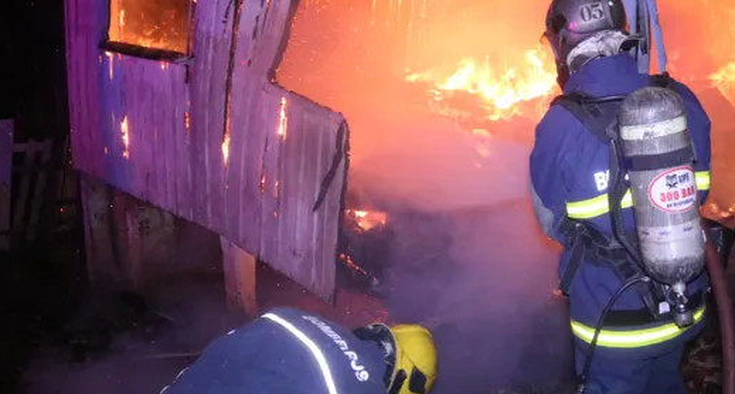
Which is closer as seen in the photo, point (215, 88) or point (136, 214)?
point (215, 88)

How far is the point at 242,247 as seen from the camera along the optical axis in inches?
231

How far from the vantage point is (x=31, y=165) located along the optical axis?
8410 mm

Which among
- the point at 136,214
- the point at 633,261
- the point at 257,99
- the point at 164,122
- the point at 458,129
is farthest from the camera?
the point at 458,129

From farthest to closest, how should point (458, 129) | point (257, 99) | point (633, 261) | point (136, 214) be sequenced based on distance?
point (458, 129), point (136, 214), point (257, 99), point (633, 261)

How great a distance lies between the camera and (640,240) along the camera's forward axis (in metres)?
2.83

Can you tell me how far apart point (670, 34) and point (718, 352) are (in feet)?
27.0

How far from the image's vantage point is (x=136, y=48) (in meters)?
6.60

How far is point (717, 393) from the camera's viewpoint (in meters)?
4.72

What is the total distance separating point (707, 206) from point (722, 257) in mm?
5735

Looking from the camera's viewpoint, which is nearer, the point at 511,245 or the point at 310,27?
the point at 511,245

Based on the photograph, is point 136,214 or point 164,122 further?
point 136,214

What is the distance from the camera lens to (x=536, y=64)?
37.2 feet

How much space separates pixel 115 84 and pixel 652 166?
226 inches

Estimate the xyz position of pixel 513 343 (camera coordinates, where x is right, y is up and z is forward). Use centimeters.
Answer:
(133, -133, 573)

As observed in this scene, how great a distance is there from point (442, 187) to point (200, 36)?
3614 mm

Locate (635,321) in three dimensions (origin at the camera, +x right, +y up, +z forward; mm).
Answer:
(1363, -633, 3146)

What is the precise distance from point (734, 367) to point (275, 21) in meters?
3.93

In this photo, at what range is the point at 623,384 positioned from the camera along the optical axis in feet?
10.5

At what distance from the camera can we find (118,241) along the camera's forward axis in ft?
25.6

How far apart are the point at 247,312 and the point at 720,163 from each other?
7.61m

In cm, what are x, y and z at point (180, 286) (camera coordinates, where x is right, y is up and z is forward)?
(-222, -108, 795)

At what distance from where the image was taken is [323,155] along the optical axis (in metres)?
4.80
